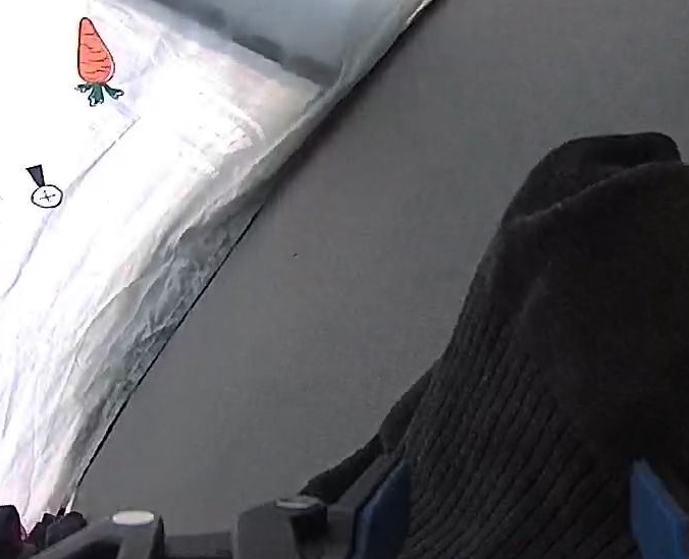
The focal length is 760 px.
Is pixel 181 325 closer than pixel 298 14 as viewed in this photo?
No

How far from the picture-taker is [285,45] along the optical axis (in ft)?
1.470

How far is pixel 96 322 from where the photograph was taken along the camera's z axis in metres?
0.658

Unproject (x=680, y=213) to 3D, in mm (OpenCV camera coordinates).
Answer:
(64, -13, 136)

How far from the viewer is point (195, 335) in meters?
0.644

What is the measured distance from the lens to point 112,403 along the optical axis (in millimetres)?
751

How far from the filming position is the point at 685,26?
0.300 m

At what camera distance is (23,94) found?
0.463 metres

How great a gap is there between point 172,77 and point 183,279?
0.672ft

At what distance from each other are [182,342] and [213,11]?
12.56 inches

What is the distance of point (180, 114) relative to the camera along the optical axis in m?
0.491

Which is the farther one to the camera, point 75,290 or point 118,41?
point 75,290

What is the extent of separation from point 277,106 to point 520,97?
173 mm

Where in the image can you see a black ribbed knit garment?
(642, 352)

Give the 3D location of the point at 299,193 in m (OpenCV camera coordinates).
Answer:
(-0.033, -0.060, 0.542)

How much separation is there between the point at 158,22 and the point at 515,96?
0.712 feet

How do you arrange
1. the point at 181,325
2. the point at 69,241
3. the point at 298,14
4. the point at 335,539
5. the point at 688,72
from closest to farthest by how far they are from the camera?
the point at 335,539
the point at 688,72
the point at 298,14
the point at 69,241
the point at 181,325

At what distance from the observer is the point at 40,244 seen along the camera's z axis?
57.5 cm
